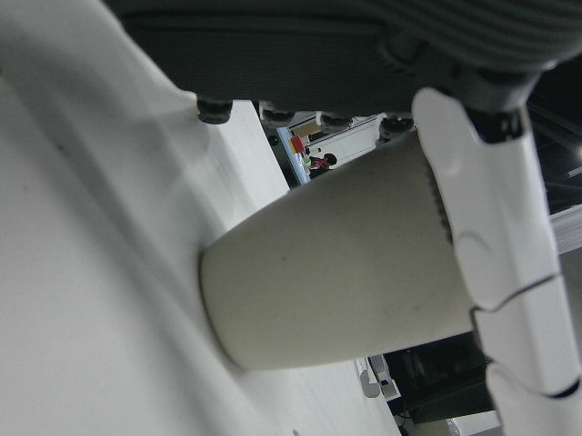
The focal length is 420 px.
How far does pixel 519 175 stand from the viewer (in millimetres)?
74

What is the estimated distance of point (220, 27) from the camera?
0.251 feet

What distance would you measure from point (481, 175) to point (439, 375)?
1.289 m

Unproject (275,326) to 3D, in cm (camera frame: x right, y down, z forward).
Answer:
(-0.5, 3.4, 13.1)

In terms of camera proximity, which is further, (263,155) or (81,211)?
(263,155)

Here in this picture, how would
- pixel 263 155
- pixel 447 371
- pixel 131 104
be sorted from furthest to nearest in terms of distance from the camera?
pixel 447 371 > pixel 263 155 > pixel 131 104

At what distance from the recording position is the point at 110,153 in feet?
0.416

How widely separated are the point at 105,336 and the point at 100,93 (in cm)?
8.1

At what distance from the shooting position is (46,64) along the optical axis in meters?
0.111

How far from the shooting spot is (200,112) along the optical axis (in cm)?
24.0

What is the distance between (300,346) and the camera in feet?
0.433

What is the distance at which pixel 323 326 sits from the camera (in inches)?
4.96

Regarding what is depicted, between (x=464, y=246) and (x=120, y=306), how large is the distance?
3.15 inches

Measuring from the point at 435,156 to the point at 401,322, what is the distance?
0.188 ft

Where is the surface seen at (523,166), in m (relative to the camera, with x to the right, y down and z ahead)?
(0.041, -0.009, 0.074)

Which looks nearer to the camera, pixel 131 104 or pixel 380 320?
pixel 380 320

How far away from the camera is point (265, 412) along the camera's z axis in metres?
0.171

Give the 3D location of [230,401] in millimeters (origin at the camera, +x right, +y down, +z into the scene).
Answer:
(-21, 63, 142)

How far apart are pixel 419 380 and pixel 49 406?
1288mm

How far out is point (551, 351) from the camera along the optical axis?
0.083 meters

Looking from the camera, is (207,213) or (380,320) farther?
(207,213)

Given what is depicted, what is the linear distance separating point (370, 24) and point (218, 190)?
166 millimetres

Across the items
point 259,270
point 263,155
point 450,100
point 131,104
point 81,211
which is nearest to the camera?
point 450,100
